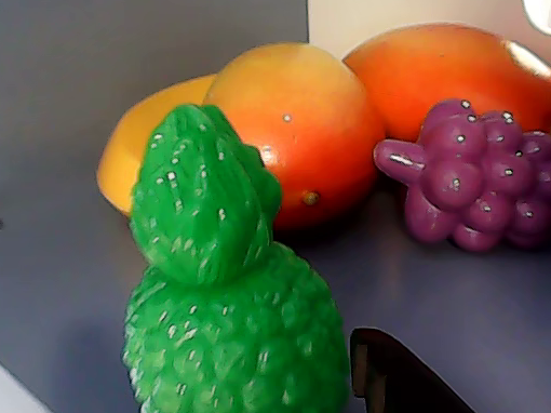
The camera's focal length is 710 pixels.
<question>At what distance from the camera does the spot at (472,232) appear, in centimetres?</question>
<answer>21.6cm</answer>
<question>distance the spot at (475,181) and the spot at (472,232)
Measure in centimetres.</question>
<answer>1.8cm</answer>
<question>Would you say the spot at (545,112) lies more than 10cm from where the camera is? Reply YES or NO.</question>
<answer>YES</answer>
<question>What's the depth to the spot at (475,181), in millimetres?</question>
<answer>206mm</answer>
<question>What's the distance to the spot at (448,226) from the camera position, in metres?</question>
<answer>0.217m</answer>
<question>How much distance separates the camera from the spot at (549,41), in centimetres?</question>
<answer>26.1cm</answer>
